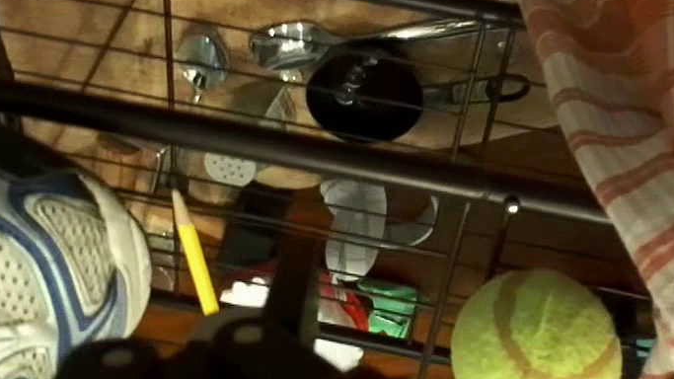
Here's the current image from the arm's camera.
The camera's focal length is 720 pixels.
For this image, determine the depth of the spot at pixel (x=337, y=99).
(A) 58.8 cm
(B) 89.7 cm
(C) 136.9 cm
A
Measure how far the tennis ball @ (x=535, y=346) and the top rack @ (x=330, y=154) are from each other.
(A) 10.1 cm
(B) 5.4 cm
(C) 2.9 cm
A
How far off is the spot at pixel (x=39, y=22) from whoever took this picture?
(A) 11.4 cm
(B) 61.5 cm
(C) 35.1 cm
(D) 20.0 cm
B
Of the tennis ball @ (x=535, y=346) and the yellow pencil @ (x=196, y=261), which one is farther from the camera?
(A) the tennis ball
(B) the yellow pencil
B
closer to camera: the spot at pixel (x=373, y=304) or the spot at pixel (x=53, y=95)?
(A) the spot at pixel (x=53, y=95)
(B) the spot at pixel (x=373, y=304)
A
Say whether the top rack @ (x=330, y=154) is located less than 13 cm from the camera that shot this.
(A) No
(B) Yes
A
